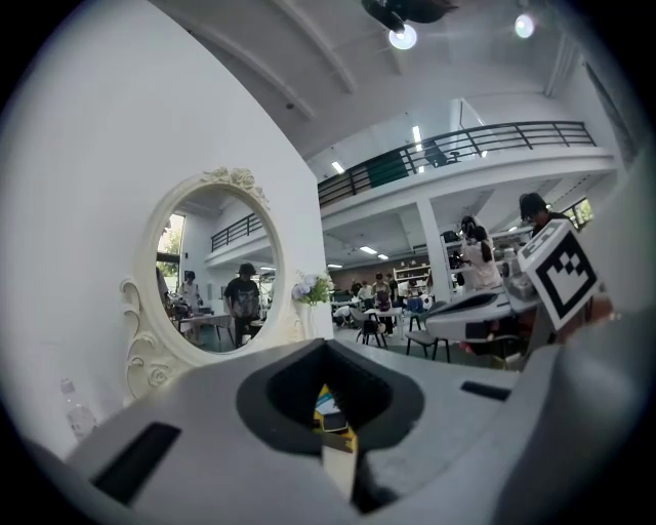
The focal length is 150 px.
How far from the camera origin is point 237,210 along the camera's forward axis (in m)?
0.54

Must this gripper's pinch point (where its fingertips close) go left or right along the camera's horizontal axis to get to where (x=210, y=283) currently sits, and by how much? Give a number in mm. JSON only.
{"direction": "left", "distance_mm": 374}

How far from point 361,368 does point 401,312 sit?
3.50m

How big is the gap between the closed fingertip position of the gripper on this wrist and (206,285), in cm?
48.2

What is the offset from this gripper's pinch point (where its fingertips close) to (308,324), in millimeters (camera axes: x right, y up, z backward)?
(-91, -228, -564)

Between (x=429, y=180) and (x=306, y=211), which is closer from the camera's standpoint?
(x=306, y=211)

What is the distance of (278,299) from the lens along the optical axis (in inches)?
24.68

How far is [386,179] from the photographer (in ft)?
9.07

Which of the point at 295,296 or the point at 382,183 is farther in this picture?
the point at 382,183

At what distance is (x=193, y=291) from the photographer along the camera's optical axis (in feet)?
1.19

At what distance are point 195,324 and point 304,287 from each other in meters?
0.41

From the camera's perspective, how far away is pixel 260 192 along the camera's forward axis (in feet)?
1.90

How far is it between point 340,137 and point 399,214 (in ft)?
8.28

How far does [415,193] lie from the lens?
232.2 centimetres

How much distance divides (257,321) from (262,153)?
0.80 meters

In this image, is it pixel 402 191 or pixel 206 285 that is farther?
pixel 402 191

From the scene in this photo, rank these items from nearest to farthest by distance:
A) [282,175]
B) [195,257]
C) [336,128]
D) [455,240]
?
[195,257] < [282,175] < [455,240] < [336,128]

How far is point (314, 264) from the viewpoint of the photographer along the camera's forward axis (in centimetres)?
90.1

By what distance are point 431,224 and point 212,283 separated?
2.74 meters

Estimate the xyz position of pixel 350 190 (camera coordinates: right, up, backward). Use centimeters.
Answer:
(52.0, 159.2, -317.0)

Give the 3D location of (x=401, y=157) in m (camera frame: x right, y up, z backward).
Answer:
(1.536, 2.164, -2.621)

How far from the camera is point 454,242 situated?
6.830 feet

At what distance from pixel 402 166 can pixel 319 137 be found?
230.2 centimetres

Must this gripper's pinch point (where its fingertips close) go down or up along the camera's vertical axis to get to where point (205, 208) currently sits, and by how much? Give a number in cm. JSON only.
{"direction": "up", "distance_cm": 23.4}

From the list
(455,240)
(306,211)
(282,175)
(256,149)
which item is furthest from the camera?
(455,240)

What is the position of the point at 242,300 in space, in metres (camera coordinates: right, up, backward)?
(-0.305, -0.139, -0.515)

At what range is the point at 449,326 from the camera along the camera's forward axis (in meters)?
0.13
